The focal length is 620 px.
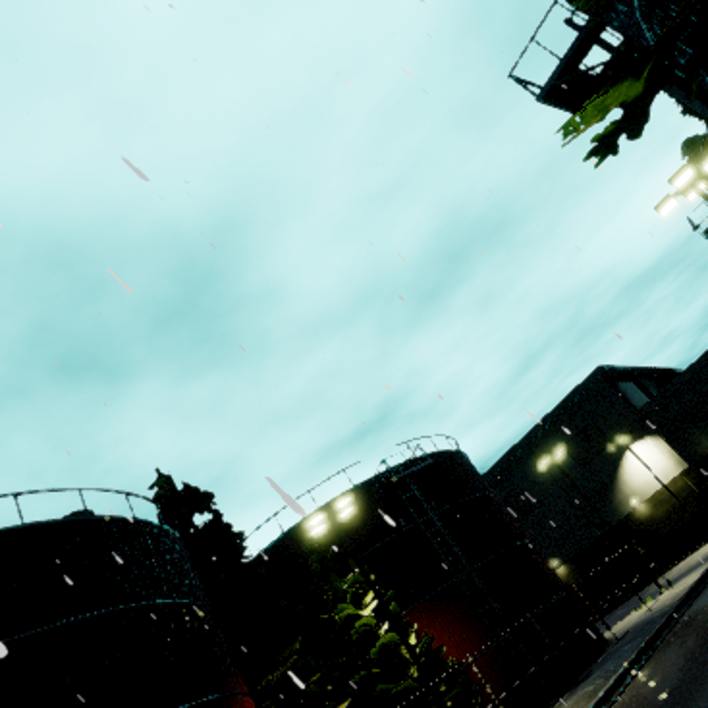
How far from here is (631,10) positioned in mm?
10753

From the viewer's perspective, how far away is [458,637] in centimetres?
2800

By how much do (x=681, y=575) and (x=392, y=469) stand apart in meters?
26.1

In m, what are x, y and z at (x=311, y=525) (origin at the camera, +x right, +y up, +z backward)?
(-1.64, -6.61, -24.37)

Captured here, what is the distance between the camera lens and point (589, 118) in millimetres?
3294

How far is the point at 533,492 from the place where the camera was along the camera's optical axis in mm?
60479

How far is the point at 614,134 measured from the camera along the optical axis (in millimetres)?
3619

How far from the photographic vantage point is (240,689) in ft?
68.5

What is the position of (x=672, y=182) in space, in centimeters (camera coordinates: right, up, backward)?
(976, 530, -1873)

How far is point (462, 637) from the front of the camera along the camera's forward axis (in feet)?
91.9

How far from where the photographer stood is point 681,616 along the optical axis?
2458 cm

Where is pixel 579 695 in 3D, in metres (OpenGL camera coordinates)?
(8.24, -12.38, -23.24)

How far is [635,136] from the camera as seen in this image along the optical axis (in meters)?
3.81
